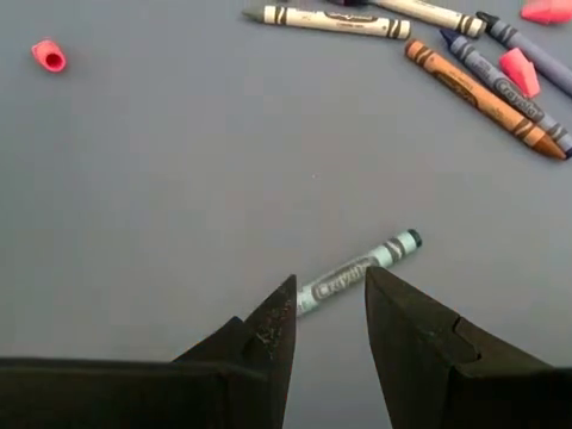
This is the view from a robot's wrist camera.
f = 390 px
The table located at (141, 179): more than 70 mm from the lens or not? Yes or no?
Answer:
Yes
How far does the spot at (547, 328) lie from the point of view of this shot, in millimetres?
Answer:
About 147 mm
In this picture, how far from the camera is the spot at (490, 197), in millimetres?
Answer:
About 170 mm
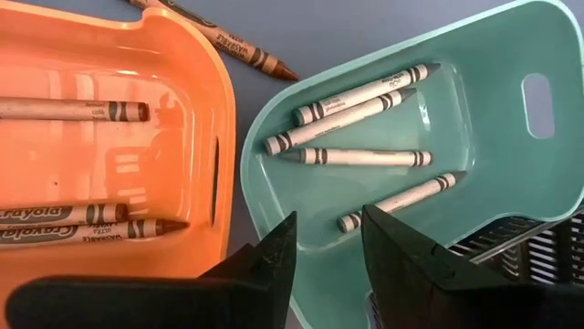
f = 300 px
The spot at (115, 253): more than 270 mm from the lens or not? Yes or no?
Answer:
No
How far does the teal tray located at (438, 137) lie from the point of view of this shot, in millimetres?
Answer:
About 180 mm
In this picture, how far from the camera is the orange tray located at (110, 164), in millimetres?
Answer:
About 131 mm
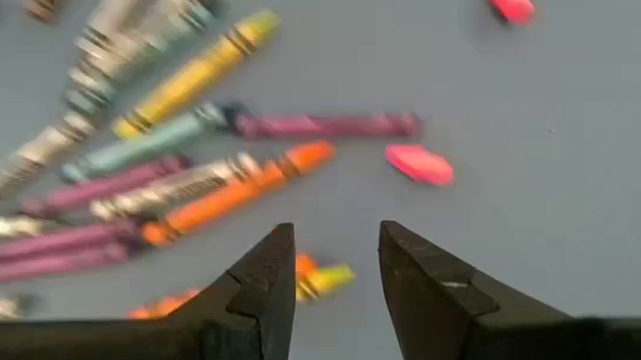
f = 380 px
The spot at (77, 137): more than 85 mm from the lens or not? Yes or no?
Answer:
Yes
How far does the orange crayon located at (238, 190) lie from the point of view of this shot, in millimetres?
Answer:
About 168 mm
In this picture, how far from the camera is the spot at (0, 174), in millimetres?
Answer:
About 176 mm
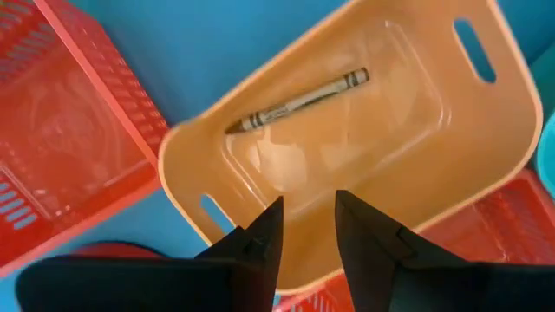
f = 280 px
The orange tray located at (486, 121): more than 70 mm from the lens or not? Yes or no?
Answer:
Yes
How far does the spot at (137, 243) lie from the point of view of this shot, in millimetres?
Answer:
About 214 mm
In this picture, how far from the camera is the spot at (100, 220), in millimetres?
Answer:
About 140 mm
